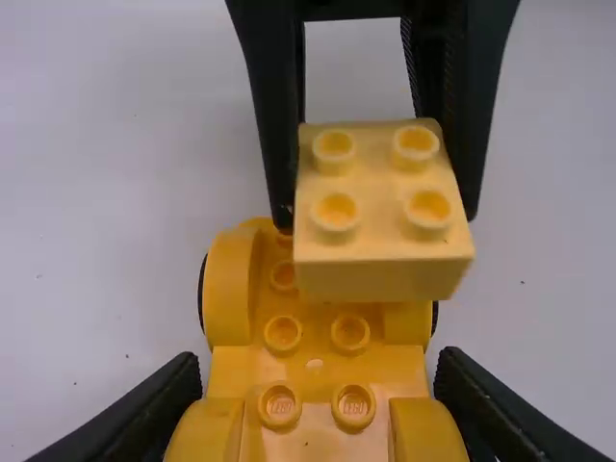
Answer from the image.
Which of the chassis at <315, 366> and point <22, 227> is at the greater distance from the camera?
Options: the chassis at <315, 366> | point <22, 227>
point <22, 227>
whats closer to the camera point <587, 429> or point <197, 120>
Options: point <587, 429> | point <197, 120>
point <587, 429>
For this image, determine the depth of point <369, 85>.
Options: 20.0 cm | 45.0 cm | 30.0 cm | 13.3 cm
20.0 cm
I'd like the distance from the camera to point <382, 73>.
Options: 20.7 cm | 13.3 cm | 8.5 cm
20.7 cm
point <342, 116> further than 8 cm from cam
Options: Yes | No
Yes
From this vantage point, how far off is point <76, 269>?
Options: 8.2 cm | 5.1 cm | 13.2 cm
13.2 cm
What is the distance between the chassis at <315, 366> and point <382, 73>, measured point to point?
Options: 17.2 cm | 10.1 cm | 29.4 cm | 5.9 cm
17.2 cm
